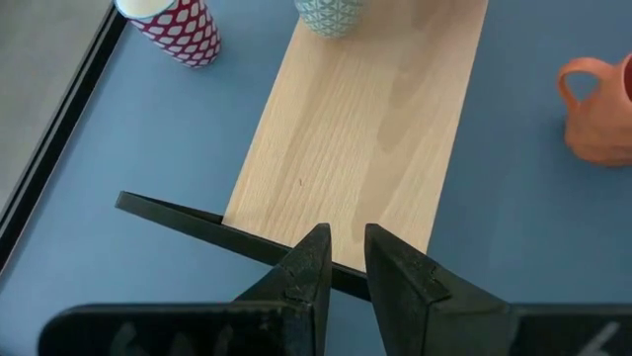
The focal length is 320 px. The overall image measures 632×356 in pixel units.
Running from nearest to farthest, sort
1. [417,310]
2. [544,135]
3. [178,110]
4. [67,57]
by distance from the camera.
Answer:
[417,310]
[544,135]
[178,110]
[67,57]

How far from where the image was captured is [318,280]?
6.7 centimetres

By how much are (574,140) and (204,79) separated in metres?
0.420

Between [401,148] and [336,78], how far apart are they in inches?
4.00

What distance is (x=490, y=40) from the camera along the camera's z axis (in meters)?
0.359

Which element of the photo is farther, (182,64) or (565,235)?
(182,64)

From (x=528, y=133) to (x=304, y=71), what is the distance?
24.2 centimetres

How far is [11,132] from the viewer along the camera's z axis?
1.316 m

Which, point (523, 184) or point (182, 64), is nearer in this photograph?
point (523, 184)

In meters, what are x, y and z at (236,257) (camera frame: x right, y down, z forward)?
(-0.090, 0.083, 0.350)

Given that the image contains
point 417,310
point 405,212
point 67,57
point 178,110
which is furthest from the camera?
point 67,57

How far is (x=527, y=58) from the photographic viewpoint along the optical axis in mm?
346

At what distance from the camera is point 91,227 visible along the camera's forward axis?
38.6 centimetres

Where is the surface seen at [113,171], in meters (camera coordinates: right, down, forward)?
(-0.259, -0.012, 0.401)

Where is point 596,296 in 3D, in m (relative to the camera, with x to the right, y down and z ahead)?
(0.252, 0.104, 0.287)

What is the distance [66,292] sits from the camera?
371 mm

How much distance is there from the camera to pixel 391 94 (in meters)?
0.319

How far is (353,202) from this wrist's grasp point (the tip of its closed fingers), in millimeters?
190

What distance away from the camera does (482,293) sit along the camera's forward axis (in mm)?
62

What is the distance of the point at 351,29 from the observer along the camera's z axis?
0.328 meters

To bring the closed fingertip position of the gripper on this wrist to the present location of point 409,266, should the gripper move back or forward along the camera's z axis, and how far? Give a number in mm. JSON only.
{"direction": "back", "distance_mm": 37}

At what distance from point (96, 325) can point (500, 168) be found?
0.358 metres

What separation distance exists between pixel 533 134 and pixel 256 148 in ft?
0.939

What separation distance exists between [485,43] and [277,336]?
41.4 cm

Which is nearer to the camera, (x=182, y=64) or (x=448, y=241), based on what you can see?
(x=448, y=241)

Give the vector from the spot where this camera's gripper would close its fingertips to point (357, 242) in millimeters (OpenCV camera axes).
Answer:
(25, 36, 178)

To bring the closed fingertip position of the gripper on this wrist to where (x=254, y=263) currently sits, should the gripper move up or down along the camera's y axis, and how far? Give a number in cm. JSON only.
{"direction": "down", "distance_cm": 7.0}
